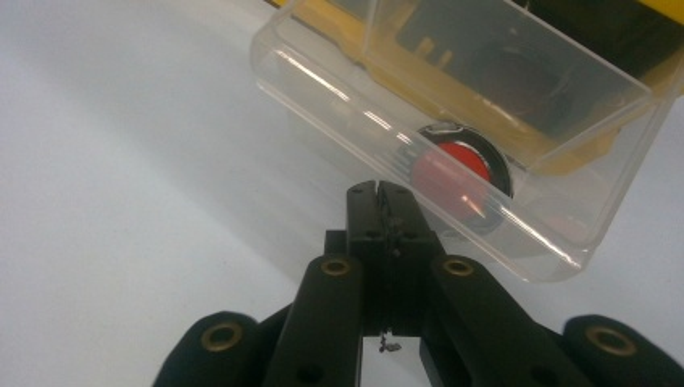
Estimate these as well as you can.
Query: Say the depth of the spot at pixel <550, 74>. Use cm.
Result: Estimated at 16.4 cm.
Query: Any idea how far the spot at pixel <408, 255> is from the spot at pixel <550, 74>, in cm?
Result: 13.7 cm
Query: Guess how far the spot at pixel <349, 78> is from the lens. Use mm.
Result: Its depth is about 231 mm.
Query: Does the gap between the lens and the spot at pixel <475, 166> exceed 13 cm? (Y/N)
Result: Y
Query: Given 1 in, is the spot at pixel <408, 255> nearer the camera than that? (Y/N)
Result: N
